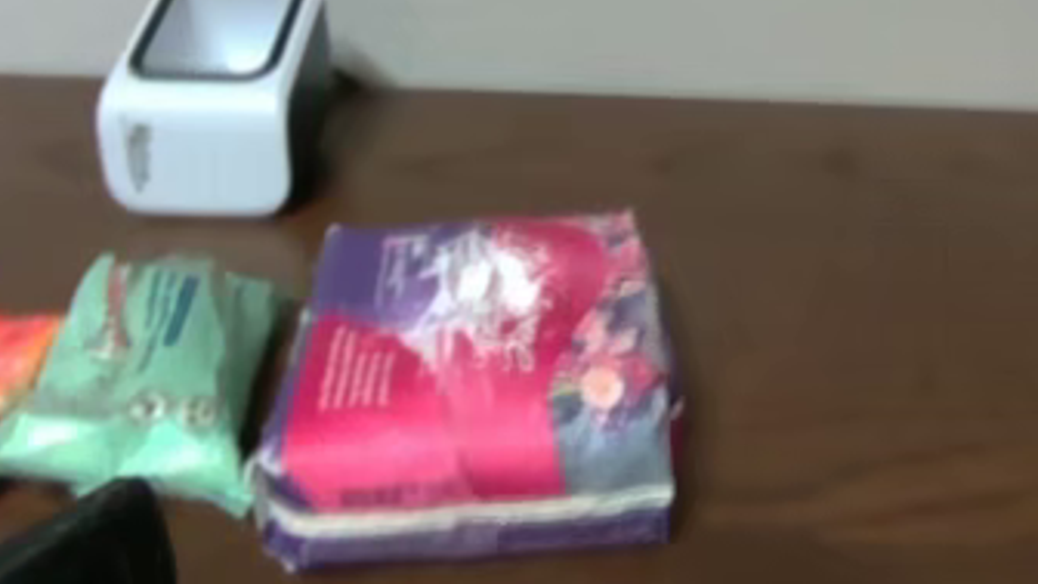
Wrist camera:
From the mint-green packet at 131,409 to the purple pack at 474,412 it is 115mm.
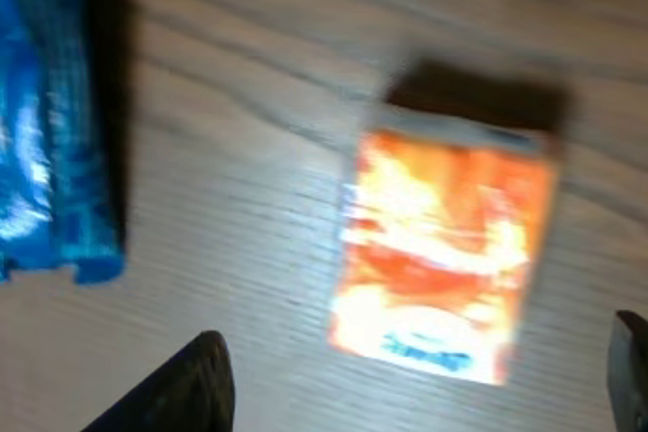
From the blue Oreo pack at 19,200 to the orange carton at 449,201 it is 131mm.
